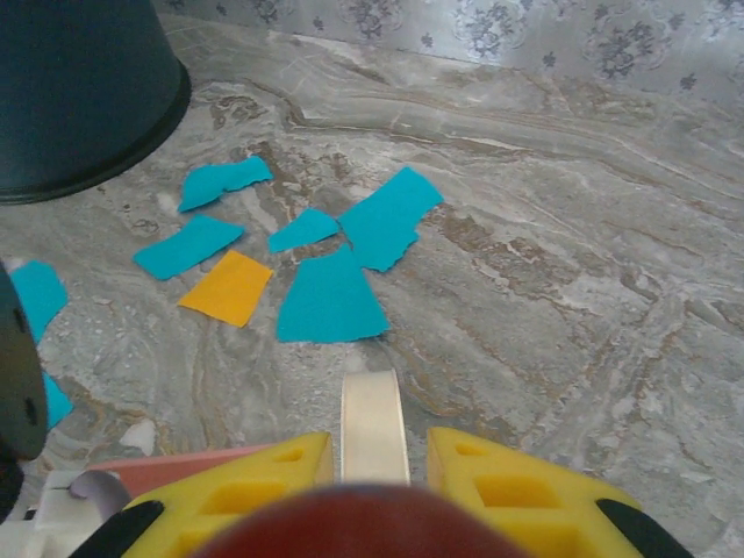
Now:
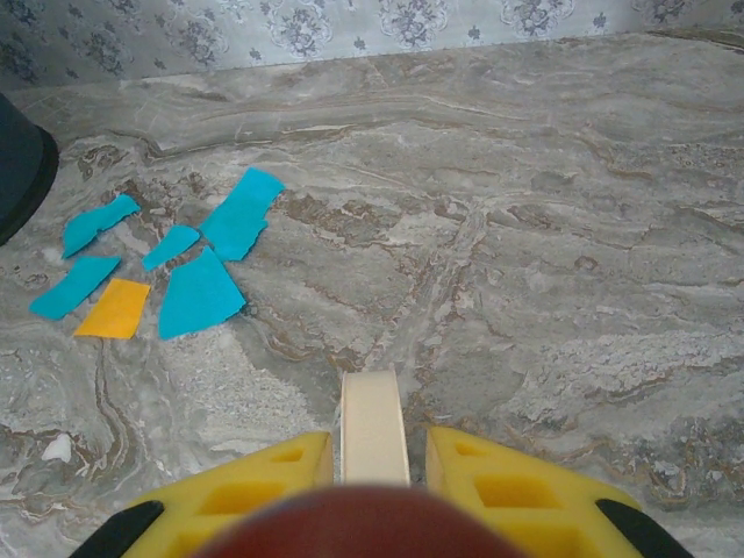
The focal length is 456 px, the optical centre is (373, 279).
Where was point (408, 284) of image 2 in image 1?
[582, 360]
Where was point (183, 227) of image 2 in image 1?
[319, 212]
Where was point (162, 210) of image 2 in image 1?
[297, 187]
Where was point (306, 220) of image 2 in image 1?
[464, 246]
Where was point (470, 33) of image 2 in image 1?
[683, 80]
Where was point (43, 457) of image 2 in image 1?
[121, 441]
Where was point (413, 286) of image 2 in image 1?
[588, 364]
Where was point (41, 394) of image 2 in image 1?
[130, 363]
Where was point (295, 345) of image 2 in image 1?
[437, 396]
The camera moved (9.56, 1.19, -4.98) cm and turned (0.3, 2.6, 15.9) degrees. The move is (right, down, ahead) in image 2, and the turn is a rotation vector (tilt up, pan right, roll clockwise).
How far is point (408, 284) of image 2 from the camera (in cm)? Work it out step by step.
In image 1: (582, 360)
Lens distortion: small
Without the rotation = (582, 360) rotated by (-0.3, -2.6, -15.9) degrees = (572, 304)
Shift in x = 572 - 408 = 164 px
Pixels from centre = 572 - 373 = 199 px
Depth = (focal length * move right - pixels from centre * move ahead) / shift = (456 * 9.56 - 199 * (-4.98)) / 164 = (4359.36 - (-991.02)) / 164 = 5350.38 / 164 = 32.6 cm
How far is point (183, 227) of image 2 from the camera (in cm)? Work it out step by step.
In image 1: (319, 212)
Lens distortion: small
Without the rotation = (319, 212) rotated by (-0.3, -2.6, -15.9) degrees = (282, 234)
Shift in x = 282 - 183 = 99 px
Pixels from centre = 282 - 373 = -91 px
Depth = (focal length * move right - pixels from centre * move ahead) / shift = (456 * 9.56 - (-91) * (-4.98)) / 99 = (4359.36 - 453.18) / 99 = 3906.18 / 99 = 39.5 cm
